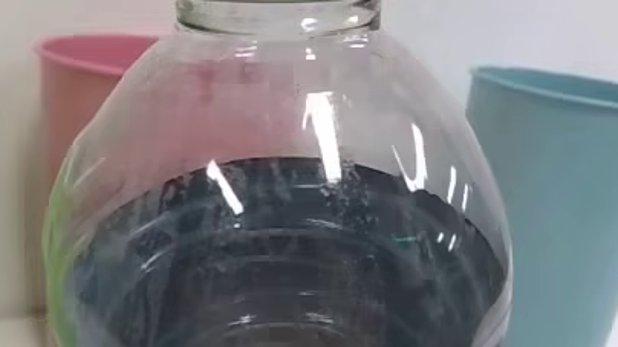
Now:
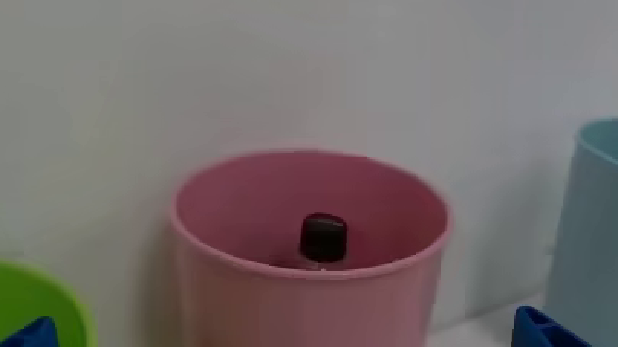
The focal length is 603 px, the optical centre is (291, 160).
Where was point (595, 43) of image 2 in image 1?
[517, 4]
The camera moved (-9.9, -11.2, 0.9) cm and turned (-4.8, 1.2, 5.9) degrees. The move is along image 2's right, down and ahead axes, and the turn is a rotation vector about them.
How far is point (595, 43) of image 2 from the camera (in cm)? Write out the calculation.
Same point in image 1: (517, 4)
Lens distortion: small
With the camera's turn undone = (517, 4) rotated by (4.8, -1.2, -5.9) degrees = (489, -72)
Shift in y = -72 - 43 = -115 px
Pixels from centre = -72 - 160 = -232 px
Depth = (focal length · move down - pixels from centre · move ahead) / shift = (603 · (-11.2) - (-232) · 0.9) / (-115) = (-6753.6 - (-208.8)) / (-115) = -6544.8 / (-115) = 56.9 cm
